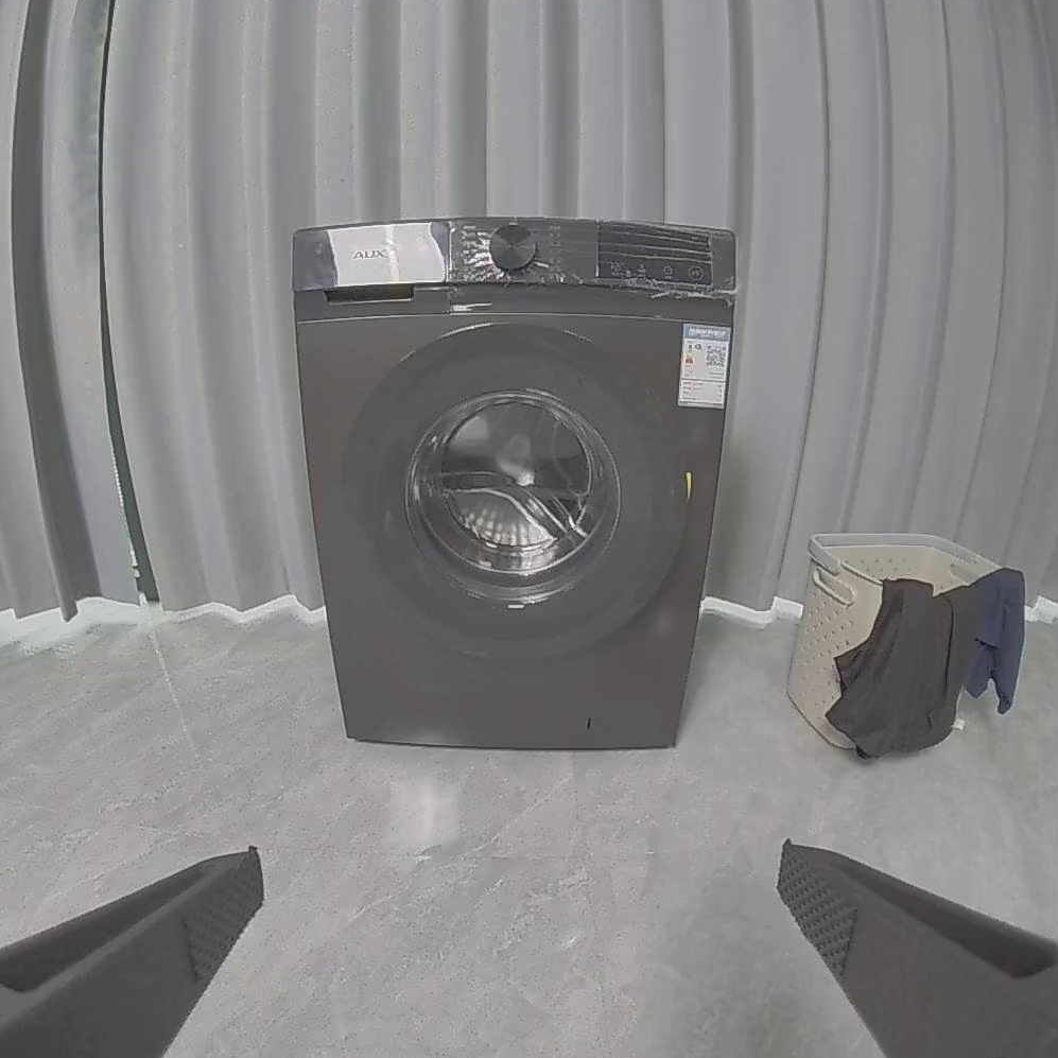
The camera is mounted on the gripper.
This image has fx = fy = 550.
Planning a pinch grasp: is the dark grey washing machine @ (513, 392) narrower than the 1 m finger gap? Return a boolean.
true

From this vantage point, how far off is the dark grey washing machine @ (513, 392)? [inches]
approx. 27.1 in

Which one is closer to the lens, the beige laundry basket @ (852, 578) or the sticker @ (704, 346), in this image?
the sticker

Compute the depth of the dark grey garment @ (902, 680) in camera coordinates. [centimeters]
approx. 76.2 cm

